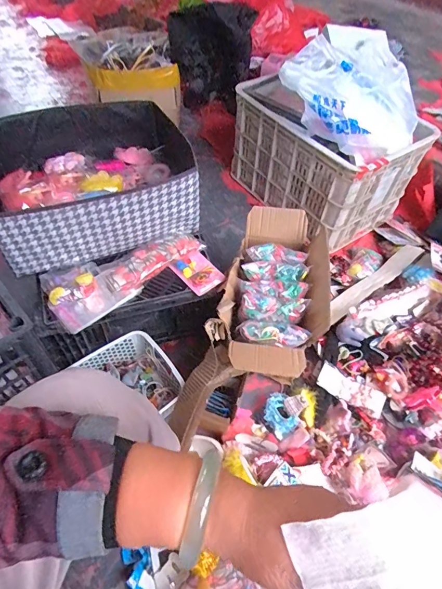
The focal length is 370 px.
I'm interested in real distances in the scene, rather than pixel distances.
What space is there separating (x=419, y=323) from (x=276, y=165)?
0.60 meters

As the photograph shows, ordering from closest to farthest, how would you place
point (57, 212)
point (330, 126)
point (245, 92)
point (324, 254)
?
point (57, 212)
point (324, 254)
point (330, 126)
point (245, 92)

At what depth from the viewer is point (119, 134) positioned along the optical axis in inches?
37.12

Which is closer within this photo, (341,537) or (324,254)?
(341,537)

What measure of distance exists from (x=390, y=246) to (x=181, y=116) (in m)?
0.92

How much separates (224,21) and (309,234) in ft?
2.88

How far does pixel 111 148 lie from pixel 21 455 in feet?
2.82

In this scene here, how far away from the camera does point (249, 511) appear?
9.71 inches

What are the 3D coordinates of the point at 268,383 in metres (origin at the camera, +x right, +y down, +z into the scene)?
(0.111, 0.209, 0.881)

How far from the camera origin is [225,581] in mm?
580

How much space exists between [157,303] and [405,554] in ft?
2.10

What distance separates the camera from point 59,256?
771mm

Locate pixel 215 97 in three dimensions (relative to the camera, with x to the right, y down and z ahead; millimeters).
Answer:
(-24, -775, 1476)

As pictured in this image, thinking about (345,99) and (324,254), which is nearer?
(324,254)

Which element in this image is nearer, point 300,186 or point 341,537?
point 341,537

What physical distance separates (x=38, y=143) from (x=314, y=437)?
89.7 centimetres

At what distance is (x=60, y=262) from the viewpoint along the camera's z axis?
2.578 ft

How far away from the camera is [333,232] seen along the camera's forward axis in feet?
3.50

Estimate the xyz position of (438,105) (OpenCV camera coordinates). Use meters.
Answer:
(0.789, -0.689, 1.361)

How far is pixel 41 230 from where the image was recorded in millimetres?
694

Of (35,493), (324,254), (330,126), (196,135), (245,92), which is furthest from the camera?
(196,135)

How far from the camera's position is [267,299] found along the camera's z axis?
76.5cm

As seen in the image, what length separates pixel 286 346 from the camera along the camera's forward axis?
720mm
